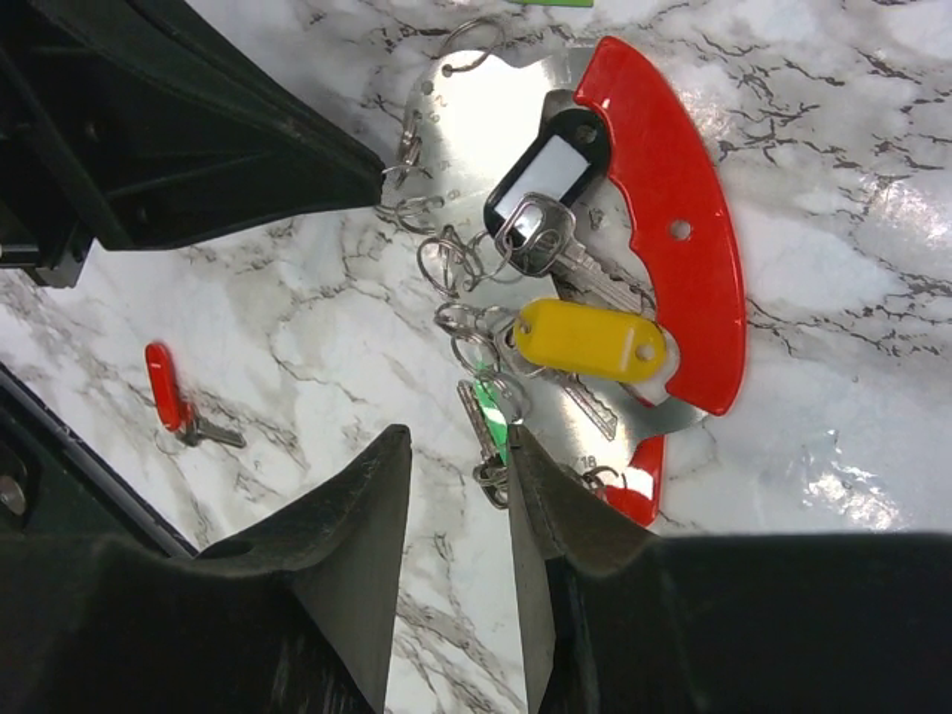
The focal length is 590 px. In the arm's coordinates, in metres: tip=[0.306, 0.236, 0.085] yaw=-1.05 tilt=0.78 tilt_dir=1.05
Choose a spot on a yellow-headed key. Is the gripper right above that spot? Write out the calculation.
Yellow-headed key: pixel (563, 335)
Spot straight below the gripper: (549, 376)
Offset right in the picture ≈ 0.009 m
Offset up in the picture ≈ 0.018 m
Picture right, in the arm's axes = (cos(yaw), sin(yaw)) = (cos(-1.05), sin(-1.05)) = (0.498, -0.867)
Picture up, in the arm's axes = (-sin(yaw), cos(yaw)) = (0.867, 0.498)
Move = offset right × picture right + offset up × picture up = 0.009 × (0.498, -0.867) + 0.018 × (0.867, 0.498) = (0.020, 0.001) m
New position = tip + move = (0.306, 0.236) + (0.020, 0.001) = (0.326, 0.237) m
Distance to move = √(0.020² + 0.001²) = 0.02002 m
Lined up (within 0.02 m)? 0.02002 ≥ 0.02, so no
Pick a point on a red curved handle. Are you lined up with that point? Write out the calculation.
Red curved handle: pixel (662, 171)
Spot straight below the gripper: (549, 376)
Offset right in the picture ≈ 0.037 m
Offset up in the picture ≈ 0.069 m
Picture right, in the arm's axes = (cos(yaw), sin(yaw)) = (cos(-1.05), sin(-1.05)) = (0.498, -0.867)
Picture up, in the arm's axes = (-sin(yaw), cos(yaw)) = (0.867, 0.498)
Move = offset right × picture right + offset up × picture up = 0.037 × (0.498, -0.867) + 0.069 × (0.867, 0.498) = (0.078, 0.002) m
New position = tip + move = (0.306, 0.236) + (0.078, 0.002) = (0.384, 0.238) m
Distance to move = √(0.078² + 0.002²) = 0.078 m
Lined up (within 0.02 m)? 0.078 ≥ 0.02, so no
